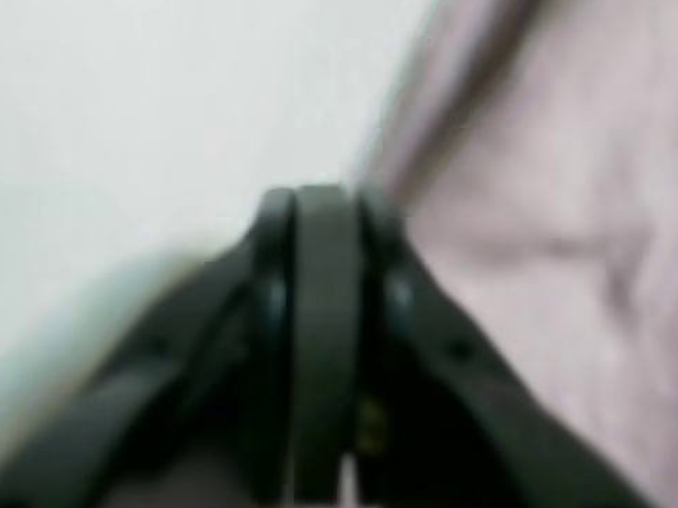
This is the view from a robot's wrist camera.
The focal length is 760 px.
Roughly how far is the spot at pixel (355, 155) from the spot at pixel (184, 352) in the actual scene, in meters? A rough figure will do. The distance is about 0.07 m.
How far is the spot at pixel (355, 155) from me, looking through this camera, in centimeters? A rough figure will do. About 14 cm from the camera.
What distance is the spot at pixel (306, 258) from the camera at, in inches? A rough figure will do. Its depth is about 4 in.
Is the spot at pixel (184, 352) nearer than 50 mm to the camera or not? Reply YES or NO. NO
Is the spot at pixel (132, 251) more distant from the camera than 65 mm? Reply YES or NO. YES
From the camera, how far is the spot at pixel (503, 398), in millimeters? Estimated at 79 mm.
